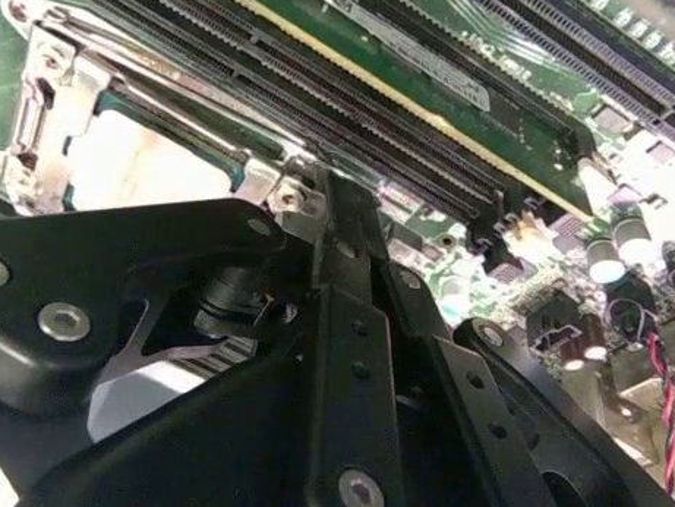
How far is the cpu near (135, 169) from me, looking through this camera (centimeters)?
approx. 15.8 centimetres

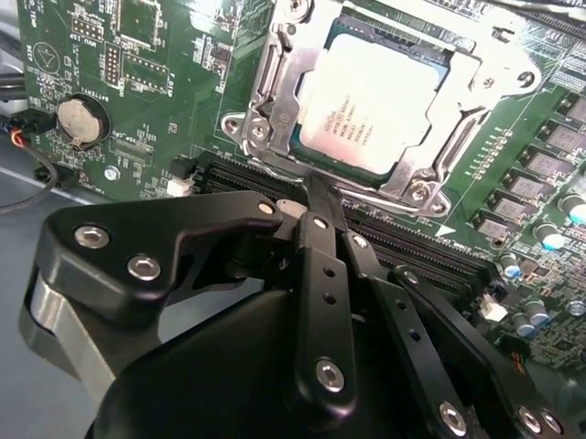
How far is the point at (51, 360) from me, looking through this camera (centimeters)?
approx. 7.9 centimetres

